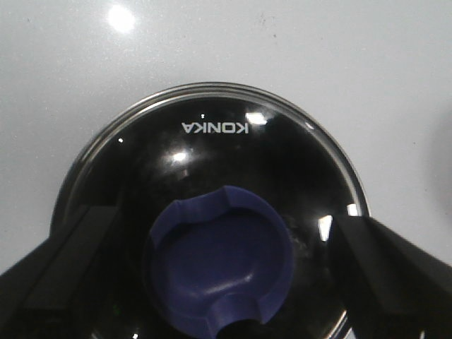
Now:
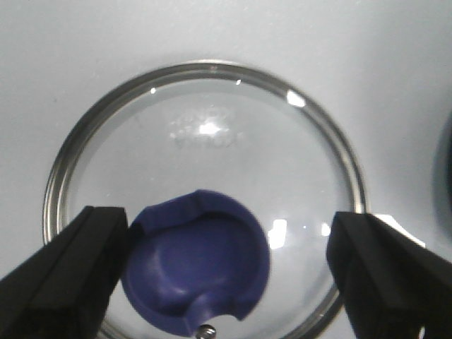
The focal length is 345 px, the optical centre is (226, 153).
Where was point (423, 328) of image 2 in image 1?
on the gripper
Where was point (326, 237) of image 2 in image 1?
hidden
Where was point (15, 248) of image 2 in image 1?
out of view
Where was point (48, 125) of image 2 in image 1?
out of view
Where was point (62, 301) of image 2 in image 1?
on the gripper
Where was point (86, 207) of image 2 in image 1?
on the gripper
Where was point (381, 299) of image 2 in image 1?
on the gripper
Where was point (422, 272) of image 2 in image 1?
on the gripper
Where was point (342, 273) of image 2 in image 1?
on the gripper
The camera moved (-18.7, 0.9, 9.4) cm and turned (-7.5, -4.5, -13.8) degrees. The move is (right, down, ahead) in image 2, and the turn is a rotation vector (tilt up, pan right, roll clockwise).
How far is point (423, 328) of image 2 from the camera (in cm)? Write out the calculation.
In image 1: it moves with the camera, so can't triangulate
Estimated depth ≈ 7.2 cm
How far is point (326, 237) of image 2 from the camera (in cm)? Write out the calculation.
In image 1: hidden, so can't triangulate
Estimated depth ≈ 19.6 cm
